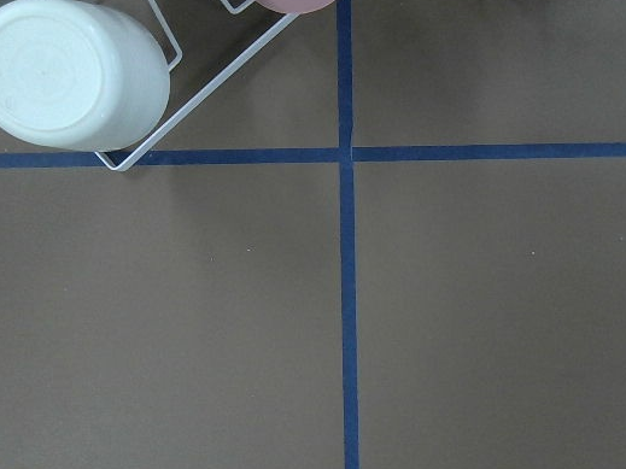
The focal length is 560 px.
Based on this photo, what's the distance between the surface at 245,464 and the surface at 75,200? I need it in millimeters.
about 212 mm

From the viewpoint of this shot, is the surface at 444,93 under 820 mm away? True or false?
true

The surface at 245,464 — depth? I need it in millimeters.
about 385 mm

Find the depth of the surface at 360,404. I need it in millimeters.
about 382 mm

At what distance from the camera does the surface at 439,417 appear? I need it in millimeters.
about 382 mm

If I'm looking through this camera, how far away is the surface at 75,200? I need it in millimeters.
about 379 mm

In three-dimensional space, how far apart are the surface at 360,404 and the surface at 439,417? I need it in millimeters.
about 55 mm

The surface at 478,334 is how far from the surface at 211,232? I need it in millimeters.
about 193 mm

